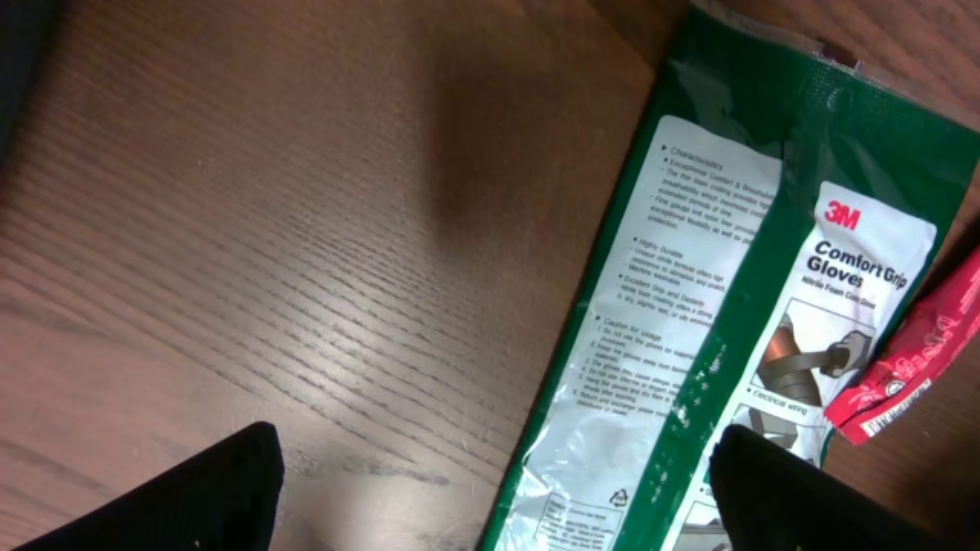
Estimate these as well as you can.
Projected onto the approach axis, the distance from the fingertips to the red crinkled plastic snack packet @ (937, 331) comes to 0.100 m.
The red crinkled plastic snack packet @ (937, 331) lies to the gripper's right.
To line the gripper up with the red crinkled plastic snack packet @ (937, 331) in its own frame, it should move 0.182 m to the right and 0.037 m down.
